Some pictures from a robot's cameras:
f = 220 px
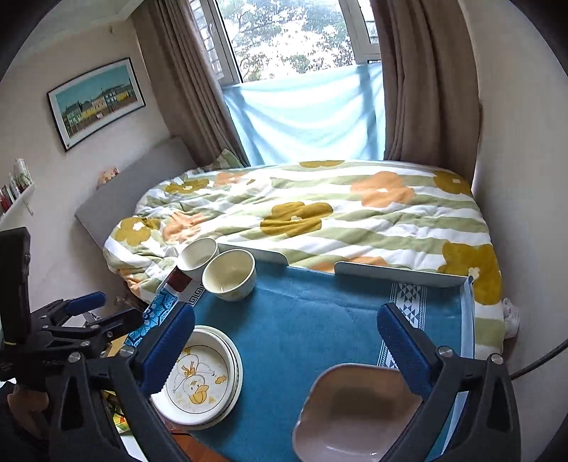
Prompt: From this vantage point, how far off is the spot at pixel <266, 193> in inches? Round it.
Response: 41 in

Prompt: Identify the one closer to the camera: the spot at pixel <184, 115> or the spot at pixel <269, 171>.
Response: the spot at pixel <269, 171>

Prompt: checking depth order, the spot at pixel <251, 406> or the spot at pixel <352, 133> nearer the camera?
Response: the spot at pixel <251, 406>

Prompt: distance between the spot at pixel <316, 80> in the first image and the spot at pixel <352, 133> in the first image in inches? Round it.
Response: 16 in

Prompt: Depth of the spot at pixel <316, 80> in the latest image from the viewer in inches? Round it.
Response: 42 in

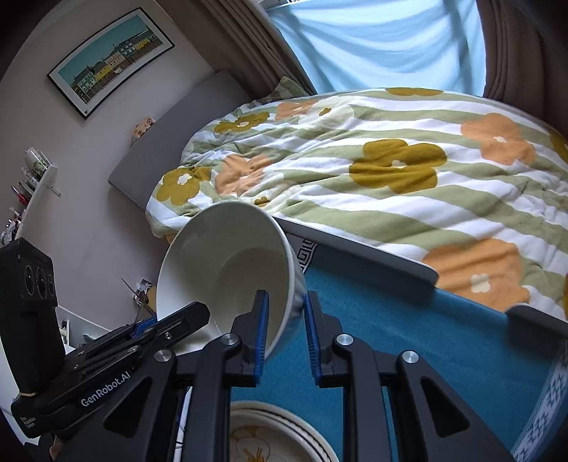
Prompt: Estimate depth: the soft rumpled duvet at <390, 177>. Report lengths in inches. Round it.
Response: 19 in

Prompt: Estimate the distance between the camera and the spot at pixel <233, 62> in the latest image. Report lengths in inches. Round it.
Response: 42 in

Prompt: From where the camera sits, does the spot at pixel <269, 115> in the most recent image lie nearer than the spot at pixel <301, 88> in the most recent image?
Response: yep

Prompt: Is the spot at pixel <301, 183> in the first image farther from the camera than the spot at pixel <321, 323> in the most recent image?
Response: yep

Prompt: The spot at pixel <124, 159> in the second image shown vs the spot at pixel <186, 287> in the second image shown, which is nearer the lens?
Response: the spot at pixel <186, 287> in the second image shown

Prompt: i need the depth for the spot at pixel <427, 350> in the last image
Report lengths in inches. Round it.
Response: 6 in

